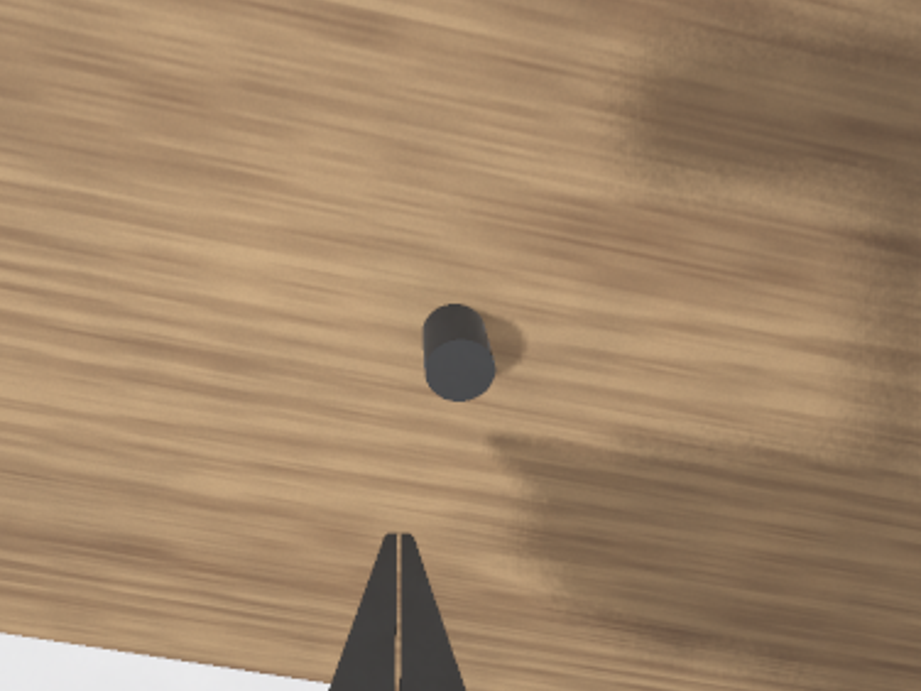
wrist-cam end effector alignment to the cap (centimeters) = right 1.2; up 2.4
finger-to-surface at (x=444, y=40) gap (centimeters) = 10.2
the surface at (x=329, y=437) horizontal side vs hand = left
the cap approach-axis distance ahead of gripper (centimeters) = 3.2
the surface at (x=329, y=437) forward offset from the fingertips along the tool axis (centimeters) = 5.0
